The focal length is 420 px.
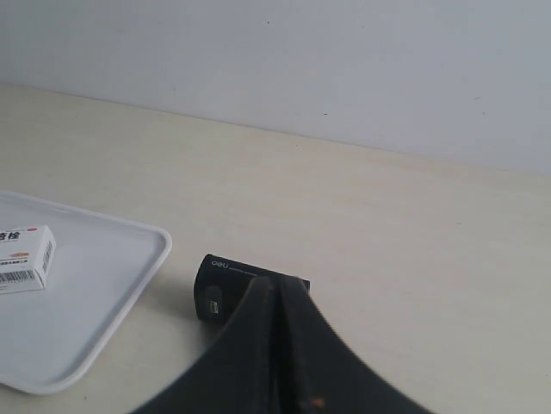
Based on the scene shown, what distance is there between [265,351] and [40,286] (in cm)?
39.6

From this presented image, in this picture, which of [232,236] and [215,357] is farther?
[232,236]

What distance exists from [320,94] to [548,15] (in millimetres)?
278

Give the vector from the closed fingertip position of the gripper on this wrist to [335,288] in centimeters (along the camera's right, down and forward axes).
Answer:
(5.9, 6.4, 30.3)

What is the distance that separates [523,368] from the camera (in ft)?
1.19

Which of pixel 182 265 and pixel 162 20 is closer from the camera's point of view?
pixel 182 265

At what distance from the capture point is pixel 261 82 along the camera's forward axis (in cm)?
62.3

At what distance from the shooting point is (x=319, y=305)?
40.6cm

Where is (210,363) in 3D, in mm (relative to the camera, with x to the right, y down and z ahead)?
(-11, 30, 75)

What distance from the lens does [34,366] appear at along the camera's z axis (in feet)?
1.14

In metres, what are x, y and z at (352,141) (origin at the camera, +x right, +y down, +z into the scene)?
(0.118, -0.074, 0.640)

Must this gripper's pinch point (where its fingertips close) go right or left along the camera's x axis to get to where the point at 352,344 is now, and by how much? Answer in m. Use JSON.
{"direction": "right", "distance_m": 0.067}

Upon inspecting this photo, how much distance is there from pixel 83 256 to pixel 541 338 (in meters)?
0.45

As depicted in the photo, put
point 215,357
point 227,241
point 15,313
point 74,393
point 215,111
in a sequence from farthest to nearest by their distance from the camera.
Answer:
point 215,111
point 227,241
point 15,313
point 74,393
point 215,357

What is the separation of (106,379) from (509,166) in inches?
21.94

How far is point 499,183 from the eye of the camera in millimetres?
578

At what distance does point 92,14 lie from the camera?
635 mm

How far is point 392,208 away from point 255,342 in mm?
469

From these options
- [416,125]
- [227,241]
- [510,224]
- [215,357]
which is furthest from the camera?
[416,125]

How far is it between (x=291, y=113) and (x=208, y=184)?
0.18 meters

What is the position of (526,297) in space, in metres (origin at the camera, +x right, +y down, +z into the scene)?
(0.249, 0.106, 0.424)

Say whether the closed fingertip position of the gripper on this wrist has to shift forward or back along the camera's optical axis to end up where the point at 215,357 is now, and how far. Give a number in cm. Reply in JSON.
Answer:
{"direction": "back", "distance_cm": 4.3}

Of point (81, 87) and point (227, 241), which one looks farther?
point (81, 87)

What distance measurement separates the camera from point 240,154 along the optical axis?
61.2cm

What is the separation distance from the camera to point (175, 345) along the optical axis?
0.37 metres

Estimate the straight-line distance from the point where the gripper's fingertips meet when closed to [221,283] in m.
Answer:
0.23

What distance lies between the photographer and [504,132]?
22.29 inches
